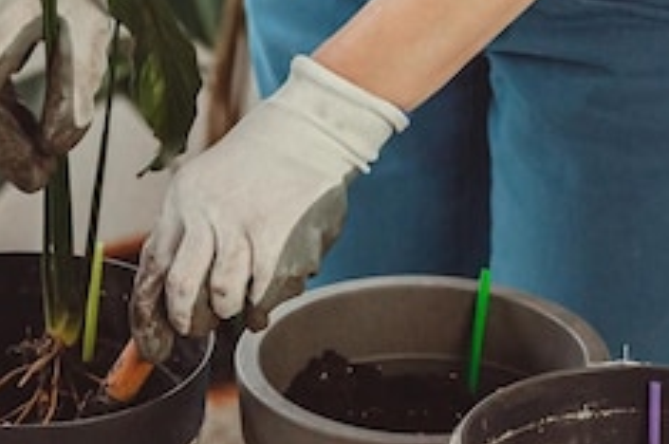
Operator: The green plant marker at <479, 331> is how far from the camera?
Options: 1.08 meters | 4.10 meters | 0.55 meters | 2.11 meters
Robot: 2.11 meters
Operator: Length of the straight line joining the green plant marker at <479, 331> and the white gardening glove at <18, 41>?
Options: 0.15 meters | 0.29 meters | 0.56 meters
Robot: 0.29 meters
